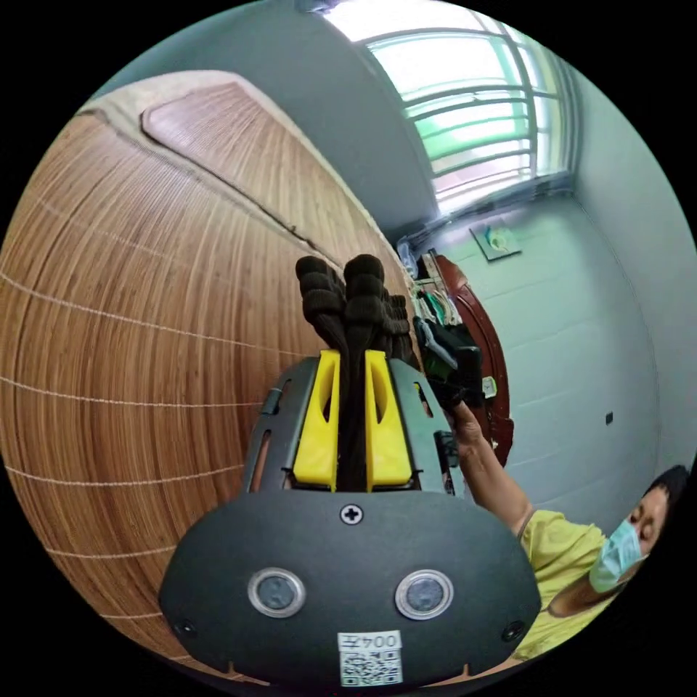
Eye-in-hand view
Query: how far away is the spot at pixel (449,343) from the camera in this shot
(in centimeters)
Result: 107.1
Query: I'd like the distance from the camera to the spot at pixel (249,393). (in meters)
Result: 0.179
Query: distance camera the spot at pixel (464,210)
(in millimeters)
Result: 1631
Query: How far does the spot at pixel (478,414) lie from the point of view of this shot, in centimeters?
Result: 146.3
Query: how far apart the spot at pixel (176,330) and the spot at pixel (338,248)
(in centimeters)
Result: 44.9
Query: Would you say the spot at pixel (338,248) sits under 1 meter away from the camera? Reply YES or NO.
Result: YES.
